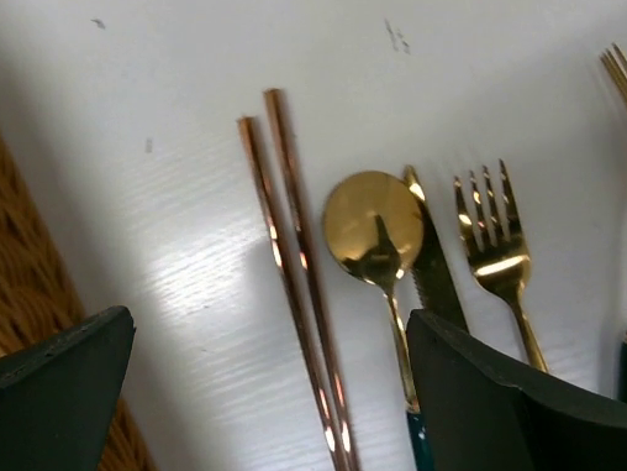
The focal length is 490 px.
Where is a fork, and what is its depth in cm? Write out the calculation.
Location: (499, 261)
Edges: (476, 278), (529, 264)
Size in pixels = sqrt((529 - 476)^2 + (278 - 264)^2) = 55 px
Actual size ≈ 2.1 cm
Distance = focal length * actual size / size in pixels = 490 * 2.1 / 55 = 18.7 cm
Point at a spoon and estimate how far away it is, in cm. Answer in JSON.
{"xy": [372, 223], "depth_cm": 20.2}
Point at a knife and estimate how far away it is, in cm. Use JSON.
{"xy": [432, 278], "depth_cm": 20.4}
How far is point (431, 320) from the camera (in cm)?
13.0
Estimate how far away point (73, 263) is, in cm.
23.4
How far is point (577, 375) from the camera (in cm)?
20.0
